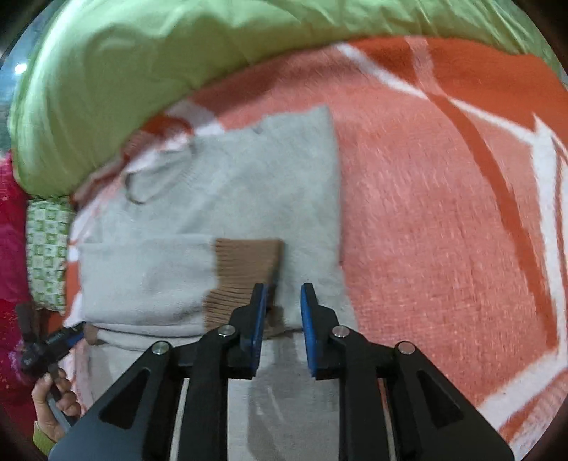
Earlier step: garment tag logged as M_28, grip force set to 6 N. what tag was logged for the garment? M_28
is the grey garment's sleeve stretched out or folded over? The sleeve is folded across the body of the garment.
What's the camera depth reading for the spot at (141,158)? 0.301 m
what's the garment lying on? an orange and white patterned cloth
Depth estimate for the brown cuff @ (245,273), please. 0.163 m
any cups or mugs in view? no
The spot at (246,184) and the spot at (315,176): which of them is farther from the lens? the spot at (246,184)
Work out how far the spot at (224,277) is from the camera's viewpoint. 0.170 m
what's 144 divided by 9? 16
